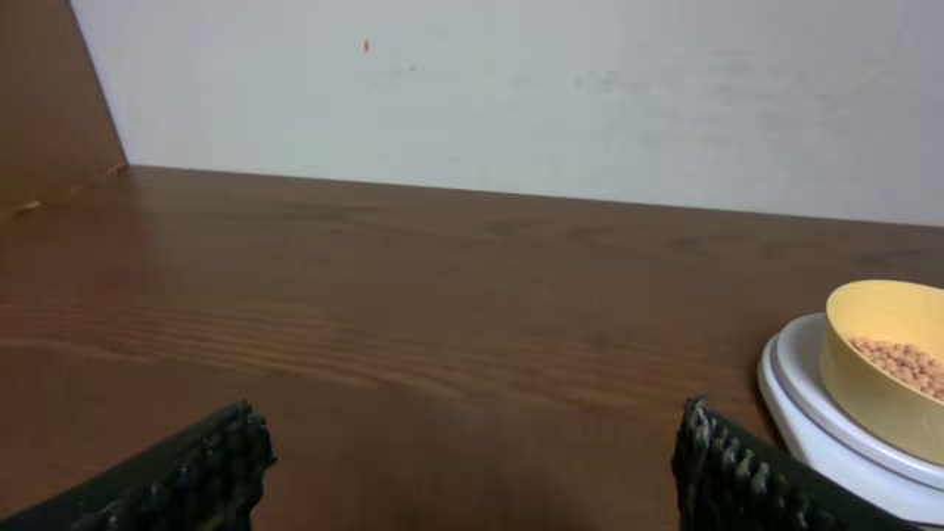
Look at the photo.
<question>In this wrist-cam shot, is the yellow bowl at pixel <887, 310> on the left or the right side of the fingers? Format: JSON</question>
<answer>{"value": "right"}</answer>
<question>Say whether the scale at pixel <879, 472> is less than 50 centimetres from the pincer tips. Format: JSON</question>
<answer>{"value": true}</answer>
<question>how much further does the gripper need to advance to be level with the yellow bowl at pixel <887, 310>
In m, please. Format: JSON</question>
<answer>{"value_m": 0.190}</answer>
